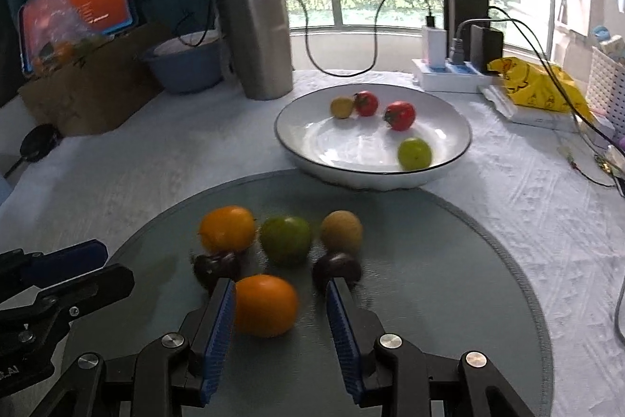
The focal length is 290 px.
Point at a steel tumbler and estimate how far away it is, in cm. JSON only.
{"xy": [258, 40], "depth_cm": 31.6}
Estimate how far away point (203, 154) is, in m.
0.298
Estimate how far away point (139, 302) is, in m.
0.176
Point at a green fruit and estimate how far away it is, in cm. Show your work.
Location: (285, 239)
Opposite edges: (260, 242), (312, 242)
Size in the image = 312 - 260 = 52 px
True size ~ 3.1 cm
Distance from the camera = focal length * true size / size in the image = 290 * 3.1 / 52 = 17.3 cm
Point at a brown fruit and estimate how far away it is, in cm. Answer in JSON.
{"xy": [342, 231], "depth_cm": 16.8}
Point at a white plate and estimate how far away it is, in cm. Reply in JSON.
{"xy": [308, 145], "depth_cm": 26.5}
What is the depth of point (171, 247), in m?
0.209
